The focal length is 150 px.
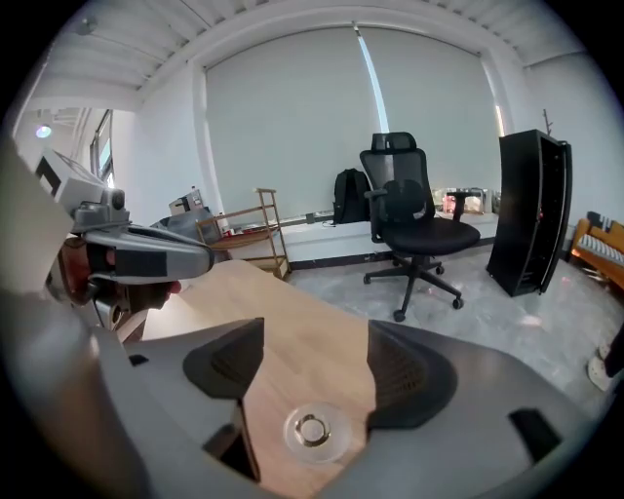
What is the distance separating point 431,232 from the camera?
666 millimetres

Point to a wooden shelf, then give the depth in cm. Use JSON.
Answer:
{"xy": [243, 240], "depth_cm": 124.0}

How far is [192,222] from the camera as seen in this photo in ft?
3.603

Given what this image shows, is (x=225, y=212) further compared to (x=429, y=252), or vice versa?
(x=225, y=212)

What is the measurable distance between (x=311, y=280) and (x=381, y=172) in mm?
1100

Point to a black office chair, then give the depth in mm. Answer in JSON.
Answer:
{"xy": [414, 229], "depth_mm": 752}

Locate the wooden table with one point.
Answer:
(293, 332)

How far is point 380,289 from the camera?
1.053 meters

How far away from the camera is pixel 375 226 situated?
0.831 m

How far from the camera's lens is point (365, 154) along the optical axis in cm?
101.9

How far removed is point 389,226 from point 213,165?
185.2cm

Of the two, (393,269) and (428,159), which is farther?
(428,159)

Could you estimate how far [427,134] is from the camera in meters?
1.029

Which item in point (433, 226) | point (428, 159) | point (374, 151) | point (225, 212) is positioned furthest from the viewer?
point (225, 212)

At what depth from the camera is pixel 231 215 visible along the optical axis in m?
1.172

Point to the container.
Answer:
(314,431)

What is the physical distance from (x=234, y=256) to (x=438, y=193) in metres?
2.364

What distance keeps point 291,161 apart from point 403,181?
102.1 centimetres

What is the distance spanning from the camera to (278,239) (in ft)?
4.754

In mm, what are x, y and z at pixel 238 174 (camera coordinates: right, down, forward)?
(-804, -794, 1386)

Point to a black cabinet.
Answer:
(531, 210)

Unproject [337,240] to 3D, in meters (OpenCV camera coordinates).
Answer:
(0.230, -0.082, 1.375)
